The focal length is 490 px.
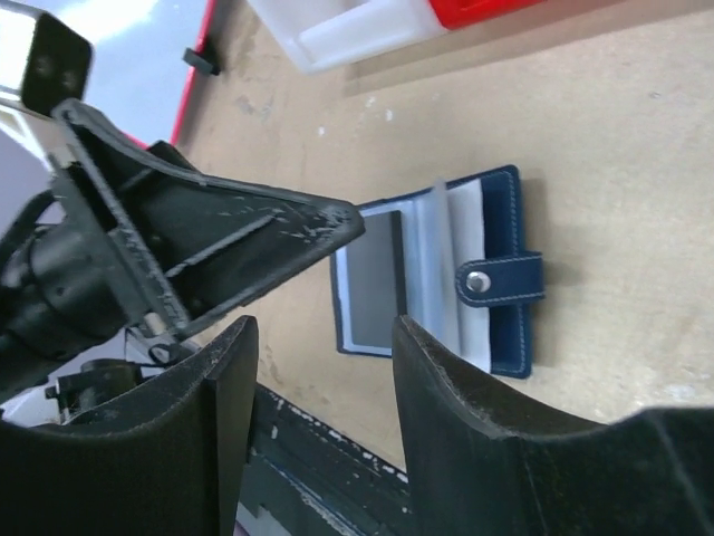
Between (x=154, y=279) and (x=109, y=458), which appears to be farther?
(x=154, y=279)

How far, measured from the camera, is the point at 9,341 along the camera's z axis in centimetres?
20.4

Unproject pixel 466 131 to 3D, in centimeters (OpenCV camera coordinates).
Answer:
(6.0, -7.6, 27.3)

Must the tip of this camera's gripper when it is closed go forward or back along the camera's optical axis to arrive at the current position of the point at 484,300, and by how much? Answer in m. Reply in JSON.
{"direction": "forward", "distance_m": 0.069}

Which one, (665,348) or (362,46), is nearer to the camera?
(665,348)

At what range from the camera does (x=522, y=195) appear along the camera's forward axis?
0.25 meters

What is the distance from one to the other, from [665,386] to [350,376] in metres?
0.20

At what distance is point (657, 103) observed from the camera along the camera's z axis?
8.07 inches

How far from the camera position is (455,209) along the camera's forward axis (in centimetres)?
25.7

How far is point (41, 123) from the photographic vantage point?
7.90 inches

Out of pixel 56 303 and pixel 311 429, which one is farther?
pixel 311 429

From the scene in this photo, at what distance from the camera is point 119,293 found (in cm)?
18.9

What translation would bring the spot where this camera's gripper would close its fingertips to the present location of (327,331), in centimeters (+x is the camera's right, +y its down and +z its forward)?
(-1.3, 3.1, 22.3)

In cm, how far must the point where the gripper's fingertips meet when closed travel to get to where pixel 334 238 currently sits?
5.8

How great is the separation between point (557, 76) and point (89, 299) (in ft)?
0.78

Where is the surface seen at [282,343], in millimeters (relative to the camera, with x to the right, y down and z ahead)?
(-65, 66, 419)

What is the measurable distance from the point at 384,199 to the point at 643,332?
0.551ft

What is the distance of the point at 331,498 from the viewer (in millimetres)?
368

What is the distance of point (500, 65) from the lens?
10.12 inches

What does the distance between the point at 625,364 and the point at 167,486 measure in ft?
0.69

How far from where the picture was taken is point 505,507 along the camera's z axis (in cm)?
5.9

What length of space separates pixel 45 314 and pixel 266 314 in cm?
24.3

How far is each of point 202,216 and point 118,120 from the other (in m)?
0.41

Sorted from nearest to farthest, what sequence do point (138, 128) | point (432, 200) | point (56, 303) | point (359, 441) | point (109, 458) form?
point (109, 458), point (56, 303), point (432, 200), point (359, 441), point (138, 128)

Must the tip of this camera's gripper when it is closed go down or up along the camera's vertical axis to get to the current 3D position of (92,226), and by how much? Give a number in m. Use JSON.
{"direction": "up", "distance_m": 0.035}

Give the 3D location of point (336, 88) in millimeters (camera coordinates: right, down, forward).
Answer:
(-16, -130, 355)

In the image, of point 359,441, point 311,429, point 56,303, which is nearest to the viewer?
point 56,303
